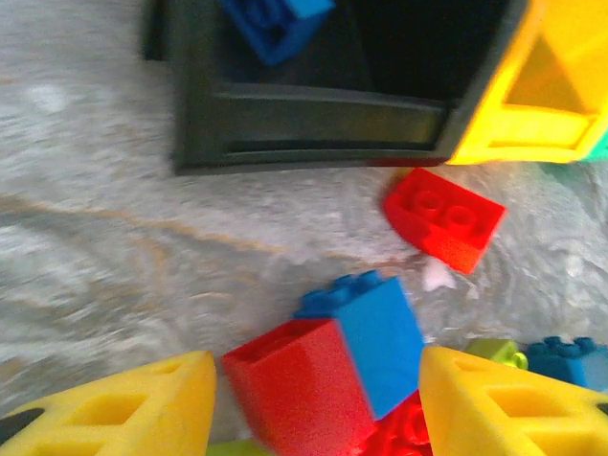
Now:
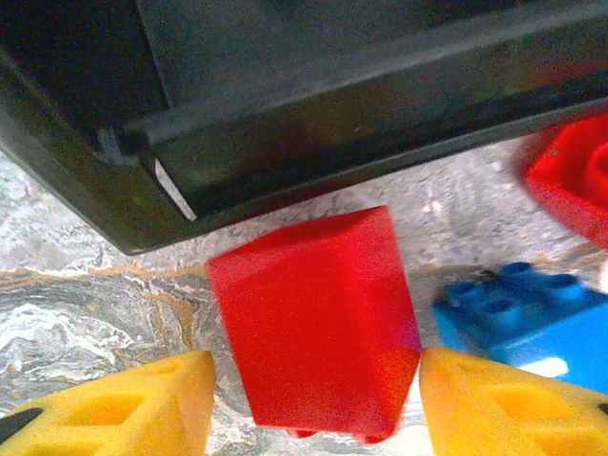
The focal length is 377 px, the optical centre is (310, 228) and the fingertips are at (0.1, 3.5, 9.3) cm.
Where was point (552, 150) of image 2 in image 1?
[399, 191]
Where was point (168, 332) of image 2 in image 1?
[141, 271]
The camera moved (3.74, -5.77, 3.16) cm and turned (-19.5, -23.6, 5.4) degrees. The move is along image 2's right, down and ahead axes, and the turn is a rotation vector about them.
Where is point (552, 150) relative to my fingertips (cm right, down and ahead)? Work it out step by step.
Match in image 1: (399, 191)
Lens distortion: small
Without the rotation = (399, 191) rotated by (19.5, 23.6, -5.4) degrees = (606, 2)
Parallax in y = 2 − 150 = -148 px
Pixels from centre = 2 − 228 = -226 px
Depth = (focal length × move down − pixels from centre × move ahead) / parallax = (377 × (-5.77) − (-226) × 3.16) / (-148) = (-2175.29 − (-714.16)) / (-148) = -1461.13 / (-148) = 9.9 cm
Right of the camera = (x − centre x) × depth / focal length = (552 − 310) × 9.9 / 377 = 6.4 cm
Down from the camera = (y − centre y) × depth / focal length = (150 − 228) × 9.9 / 377 = -2.0 cm
Offset = (right, down, depth) − fingertips = (6.4, -2.0, 9.9) − (0.1, 3.5, 9.3) = (6.3, -5.5, 0.6) cm
Between the fingers? no
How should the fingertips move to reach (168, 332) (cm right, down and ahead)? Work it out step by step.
Match in image 1: (141, 271)
Lens distortion: small
Without the rotation = (141, 271) rotated by (19.5, 23.6, -5.4) degrees = (305, 149)
Parallax in y = 149 − 332 = -183 px
Pixels from centre = 149 − 228 = -79 px
Depth = (focal length × move down − pixels from centre × move ahead) / parallax = (377 × (-5.77) − (-79) × 3.16) / (-183) = (-2175.29 − (-249.64)) / (-183) = -1925.65 / (-183) = 10.5 cm
Right of the camera = (x − centre x) × depth / focal length = (168 − 310) × 10.5 / 377 = -4.0 cm
Down from the camera = (y − centre y) × depth / focal length = (332 − 228) × 10.5 / 377 = 2.9 cm
Offset = (right, down, depth) − fingertips = (-4.0, 2.9, 10.5) − (0.1, 3.5, 9.3) = (-4.1, -0.6, 1.2) cm
Between the fingers? maybe
